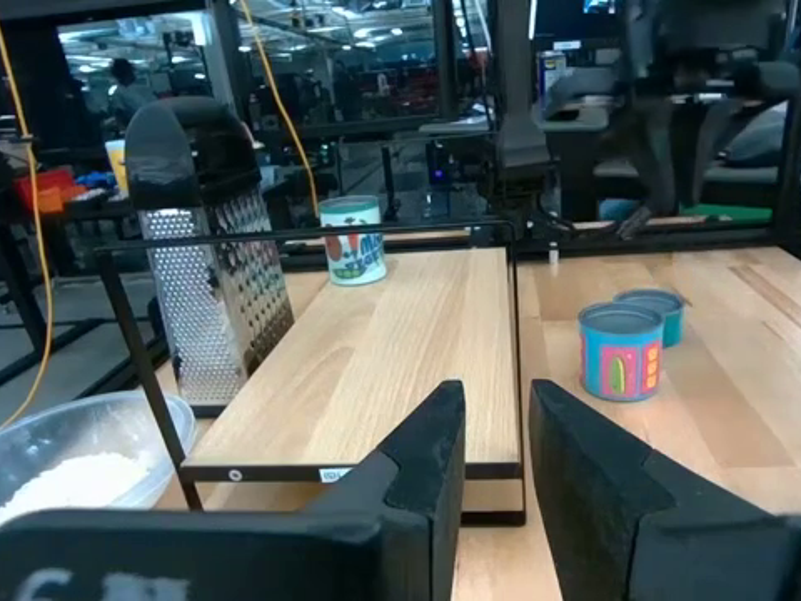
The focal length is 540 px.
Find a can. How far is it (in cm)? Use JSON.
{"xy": [623, 326], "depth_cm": 43.4}
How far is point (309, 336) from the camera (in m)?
0.492
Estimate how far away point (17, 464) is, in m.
0.358
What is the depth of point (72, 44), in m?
2.926
